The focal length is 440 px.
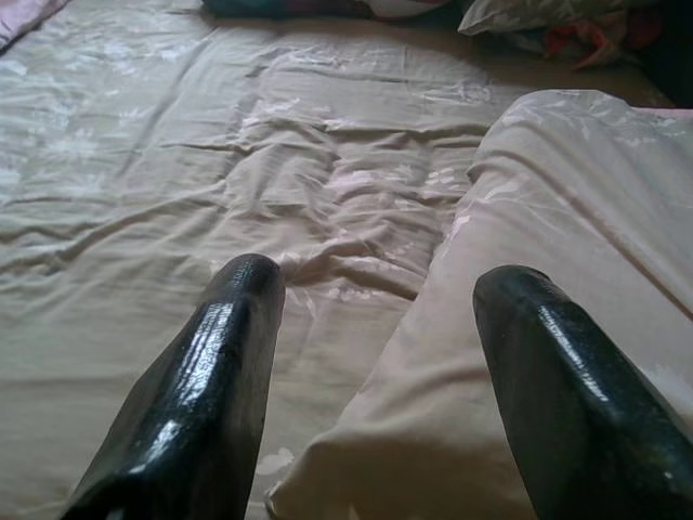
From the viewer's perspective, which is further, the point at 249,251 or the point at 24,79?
the point at 24,79

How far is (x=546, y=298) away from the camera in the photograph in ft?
0.26

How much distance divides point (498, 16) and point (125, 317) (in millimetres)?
798

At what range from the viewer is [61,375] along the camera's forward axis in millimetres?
387

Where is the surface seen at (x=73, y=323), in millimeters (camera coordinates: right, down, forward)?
(-270, 65, 425)

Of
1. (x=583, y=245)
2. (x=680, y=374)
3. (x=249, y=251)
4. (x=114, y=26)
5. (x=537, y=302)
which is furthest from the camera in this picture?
(x=114, y=26)

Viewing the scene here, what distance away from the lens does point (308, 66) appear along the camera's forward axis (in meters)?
0.83

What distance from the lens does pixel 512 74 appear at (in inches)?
33.27

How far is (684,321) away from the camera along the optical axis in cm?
31.9

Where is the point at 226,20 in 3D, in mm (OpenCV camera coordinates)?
(-270, -525, 959)

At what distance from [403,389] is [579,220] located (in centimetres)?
25.0

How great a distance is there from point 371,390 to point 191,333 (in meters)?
0.27

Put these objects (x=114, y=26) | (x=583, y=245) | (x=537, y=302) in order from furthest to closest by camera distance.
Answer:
(x=114, y=26), (x=583, y=245), (x=537, y=302)

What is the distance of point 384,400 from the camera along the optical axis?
29.3 centimetres

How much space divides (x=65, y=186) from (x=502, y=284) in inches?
24.75

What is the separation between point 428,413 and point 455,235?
0.22 metres

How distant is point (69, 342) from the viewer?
0.41 meters

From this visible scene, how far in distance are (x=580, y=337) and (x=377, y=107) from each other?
28.53 inches

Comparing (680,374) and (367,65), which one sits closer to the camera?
(680,374)

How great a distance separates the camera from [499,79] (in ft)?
2.73

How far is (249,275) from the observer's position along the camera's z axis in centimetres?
8.9

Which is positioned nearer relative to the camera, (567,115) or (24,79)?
(567,115)

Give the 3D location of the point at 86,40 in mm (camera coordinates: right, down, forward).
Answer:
(-521, -430, 860)
